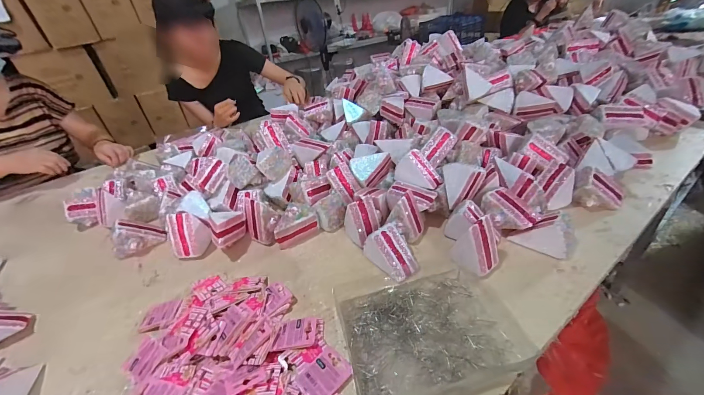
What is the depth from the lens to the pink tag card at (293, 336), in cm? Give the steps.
Opposite edges: (271, 351), (316, 319)
True size across the view ≈ 7.8 cm
Apparent size = sqrt((316 - 271)^2 + (351 - 319)^2) = 55 px
Focal length ≈ 300 px
Depth = focal length * true size / apparent size = 300 * 7.8 / 55 = 42.5 cm
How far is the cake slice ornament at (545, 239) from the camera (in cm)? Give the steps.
Opposite edges: (505, 238), (575, 238)
True size across the view ≈ 11.7 cm
Apparent size = 575 - 505 = 70 px
Depth = focal length * true size / apparent size = 300 * 11.7 / 70 = 50.1 cm
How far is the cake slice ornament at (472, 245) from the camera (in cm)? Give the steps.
Opposite edges: (484, 216), (483, 276)
True size across the view ≈ 9.9 cm
Apparent size = sqrt((484 - 483)^2 + (276 - 216)^2) = 60 px
Depth = focal length * true size / apparent size = 300 * 9.9 / 60 = 49.5 cm
